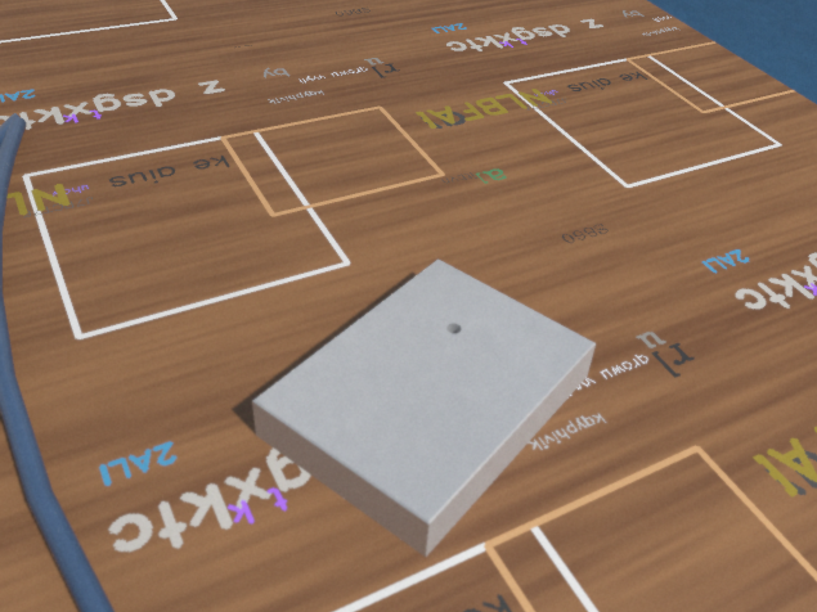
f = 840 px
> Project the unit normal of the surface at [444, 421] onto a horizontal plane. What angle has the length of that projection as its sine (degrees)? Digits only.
0
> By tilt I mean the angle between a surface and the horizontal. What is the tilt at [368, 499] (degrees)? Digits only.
90
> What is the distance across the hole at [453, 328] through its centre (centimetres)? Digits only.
0.5
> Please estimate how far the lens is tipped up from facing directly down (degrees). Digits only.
48
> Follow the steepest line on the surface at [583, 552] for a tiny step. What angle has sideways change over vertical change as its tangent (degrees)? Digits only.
90
